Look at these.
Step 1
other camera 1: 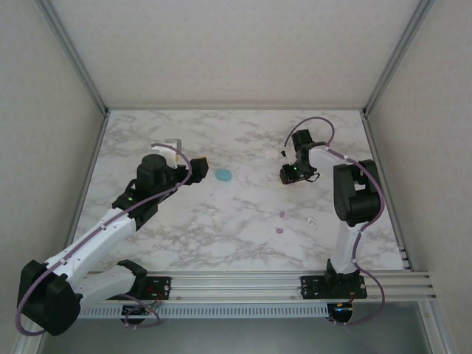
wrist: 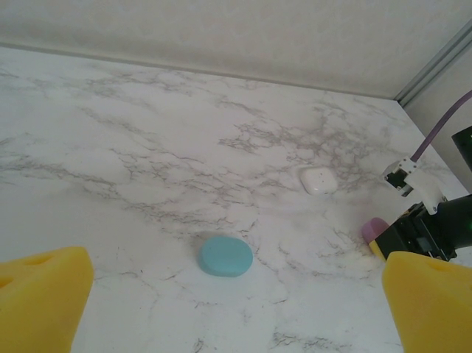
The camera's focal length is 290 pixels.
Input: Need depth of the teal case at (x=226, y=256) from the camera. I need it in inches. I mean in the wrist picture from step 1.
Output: 12.3 in
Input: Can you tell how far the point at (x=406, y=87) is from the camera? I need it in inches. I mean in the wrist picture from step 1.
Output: 31.3 in
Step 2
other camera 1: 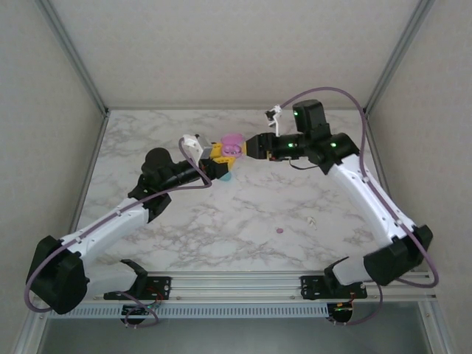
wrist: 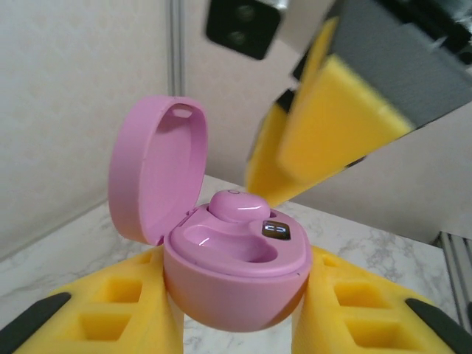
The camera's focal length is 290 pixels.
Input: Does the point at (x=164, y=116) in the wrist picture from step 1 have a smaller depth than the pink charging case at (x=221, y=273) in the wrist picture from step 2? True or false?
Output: false
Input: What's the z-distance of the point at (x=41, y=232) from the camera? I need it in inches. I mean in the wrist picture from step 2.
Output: 22.6 in
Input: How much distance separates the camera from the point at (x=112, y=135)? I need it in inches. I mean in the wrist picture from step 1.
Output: 15.1 in
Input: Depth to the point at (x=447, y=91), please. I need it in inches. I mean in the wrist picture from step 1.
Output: 28.7 in
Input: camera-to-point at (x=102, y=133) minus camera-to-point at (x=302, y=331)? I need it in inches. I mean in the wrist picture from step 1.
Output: 2.4 in
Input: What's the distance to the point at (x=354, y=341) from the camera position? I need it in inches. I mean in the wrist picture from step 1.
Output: 13.1 in
